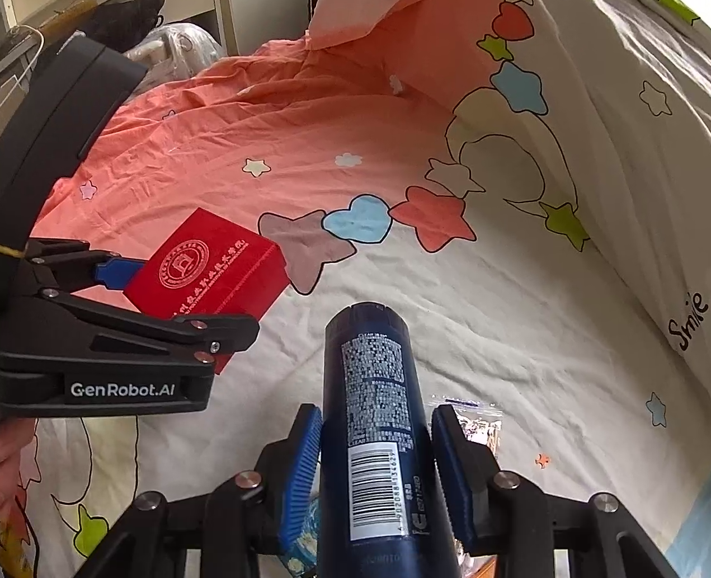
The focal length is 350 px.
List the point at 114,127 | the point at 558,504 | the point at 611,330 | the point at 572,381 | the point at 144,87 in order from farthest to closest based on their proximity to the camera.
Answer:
1. the point at 144,87
2. the point at 114,127
3. the point at 611,330
4. the point at 572,381
5. the point at 558,504

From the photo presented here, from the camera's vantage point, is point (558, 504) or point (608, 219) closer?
point (558, 504)

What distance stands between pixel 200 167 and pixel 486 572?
46.6cm

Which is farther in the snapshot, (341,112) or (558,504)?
(341,112)

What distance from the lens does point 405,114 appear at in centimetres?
40.0

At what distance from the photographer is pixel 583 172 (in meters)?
0.261

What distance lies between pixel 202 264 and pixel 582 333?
288 mm

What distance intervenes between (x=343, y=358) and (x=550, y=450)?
18.1 cm

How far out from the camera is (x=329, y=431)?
0.107 metres

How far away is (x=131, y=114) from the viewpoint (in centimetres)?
40.7

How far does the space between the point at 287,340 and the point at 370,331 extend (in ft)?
0.400

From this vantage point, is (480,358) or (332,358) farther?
(480,358)

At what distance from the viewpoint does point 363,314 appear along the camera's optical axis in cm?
15.5

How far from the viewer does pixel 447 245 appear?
0.963 feet

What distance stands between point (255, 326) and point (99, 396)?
0.094 m

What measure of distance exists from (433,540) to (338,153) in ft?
1.198

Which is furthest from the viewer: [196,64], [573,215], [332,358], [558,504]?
[196,64]

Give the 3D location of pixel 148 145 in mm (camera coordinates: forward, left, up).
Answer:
(384, 287, 207)

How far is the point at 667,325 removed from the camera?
226mm

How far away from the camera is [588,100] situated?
22.4 cm

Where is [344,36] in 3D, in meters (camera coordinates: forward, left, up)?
(0.352, 0.019, 0.325)

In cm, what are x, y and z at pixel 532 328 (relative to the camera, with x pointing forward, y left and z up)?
(24.9, -14.3, -3.0)

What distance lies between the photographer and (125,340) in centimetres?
8.9
